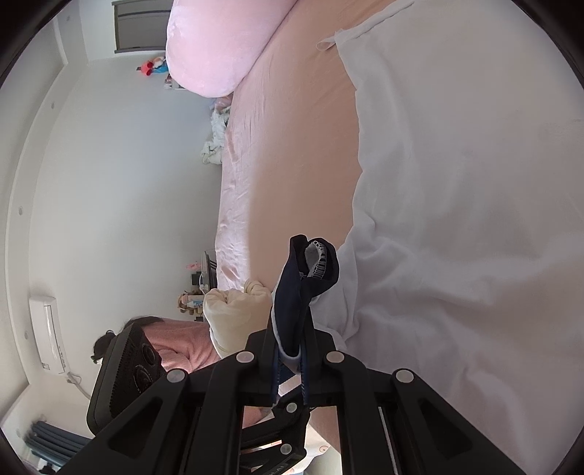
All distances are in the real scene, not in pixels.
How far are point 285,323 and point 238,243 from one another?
503 mm

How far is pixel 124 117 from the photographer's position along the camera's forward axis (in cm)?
146.2

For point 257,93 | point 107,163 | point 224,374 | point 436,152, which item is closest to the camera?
point 224,374

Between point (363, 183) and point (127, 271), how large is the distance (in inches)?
79.44

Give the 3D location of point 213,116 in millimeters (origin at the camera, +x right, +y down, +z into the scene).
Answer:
(-734, -1296, 1742)

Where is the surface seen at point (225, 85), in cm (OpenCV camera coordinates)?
(-26.2, -66.6, 68.2)

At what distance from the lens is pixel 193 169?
183.7 centimetres

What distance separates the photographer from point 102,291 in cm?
142.3

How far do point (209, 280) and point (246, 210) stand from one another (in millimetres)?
1040

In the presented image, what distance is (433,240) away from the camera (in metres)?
0.127

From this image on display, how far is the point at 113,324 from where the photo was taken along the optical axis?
1.443m

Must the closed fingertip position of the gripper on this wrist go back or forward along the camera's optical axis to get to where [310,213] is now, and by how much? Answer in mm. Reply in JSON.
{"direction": "forward", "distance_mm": 145}

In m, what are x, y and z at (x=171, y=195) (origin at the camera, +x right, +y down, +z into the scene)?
(-1.065, -0.516, 1.743)

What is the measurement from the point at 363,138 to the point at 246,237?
37.4 cm

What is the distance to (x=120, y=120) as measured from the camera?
144.5 cm

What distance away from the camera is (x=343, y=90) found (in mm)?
210

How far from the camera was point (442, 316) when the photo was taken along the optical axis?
0.379 feet

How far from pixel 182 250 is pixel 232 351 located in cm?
173.5

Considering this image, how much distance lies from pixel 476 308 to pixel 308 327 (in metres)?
0.099

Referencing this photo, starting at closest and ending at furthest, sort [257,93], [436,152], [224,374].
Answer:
[224,374], [436,152], [257,93]

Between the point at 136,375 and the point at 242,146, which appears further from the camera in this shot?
the point at 242,146

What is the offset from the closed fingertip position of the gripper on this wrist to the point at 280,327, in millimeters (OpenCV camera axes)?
(-5, -7, -41)

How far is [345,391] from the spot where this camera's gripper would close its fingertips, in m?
0.072

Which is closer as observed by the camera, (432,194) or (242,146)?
(432,194)

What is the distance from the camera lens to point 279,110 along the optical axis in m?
0.386

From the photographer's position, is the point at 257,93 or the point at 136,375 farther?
the point at 257,93

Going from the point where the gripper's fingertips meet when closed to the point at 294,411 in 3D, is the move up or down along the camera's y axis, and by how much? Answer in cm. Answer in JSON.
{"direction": "down", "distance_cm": 5.1}
